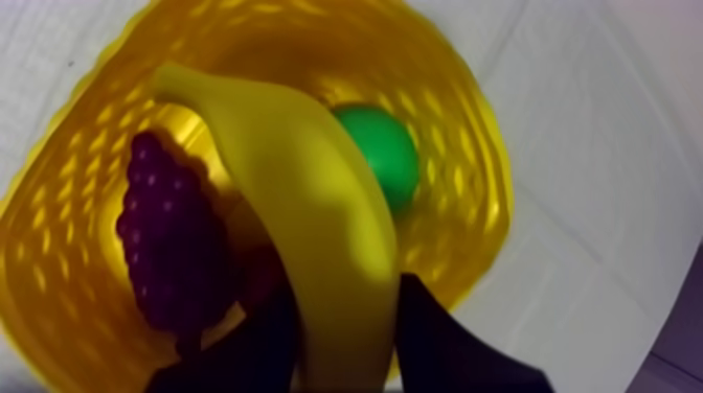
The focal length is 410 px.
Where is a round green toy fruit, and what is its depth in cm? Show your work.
Pixel: (379, 134)
Edges: (360, 106), (413, 194)
Span in pixels = √((413 − 360)² + (194 − 106)²) = 103 px
Real span ≈ 5.4 cm
Depth = focal length × real span / span in pixels = 410 × 5.4 / 103 = 21.5 cm
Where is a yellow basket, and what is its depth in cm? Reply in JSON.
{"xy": [355, 50], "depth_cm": 18.8}
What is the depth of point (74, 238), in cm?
16.2
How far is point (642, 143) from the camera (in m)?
0.331
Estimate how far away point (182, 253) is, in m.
0.175
